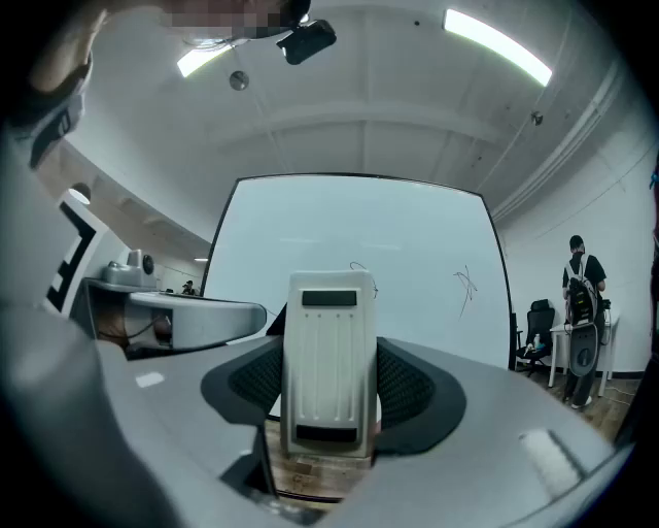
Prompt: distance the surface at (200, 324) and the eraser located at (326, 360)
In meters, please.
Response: I'd say 0.075 m.

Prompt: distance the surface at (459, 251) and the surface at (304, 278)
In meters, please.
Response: I'd say 0.713 m.

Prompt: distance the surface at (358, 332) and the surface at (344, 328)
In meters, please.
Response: I'd say 0.008 m.

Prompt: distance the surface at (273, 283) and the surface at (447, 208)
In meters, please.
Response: I'd say 0.826 m.

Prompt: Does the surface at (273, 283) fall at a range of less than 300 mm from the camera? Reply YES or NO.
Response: NO.

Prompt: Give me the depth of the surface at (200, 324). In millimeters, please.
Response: Depth: 70 mm.

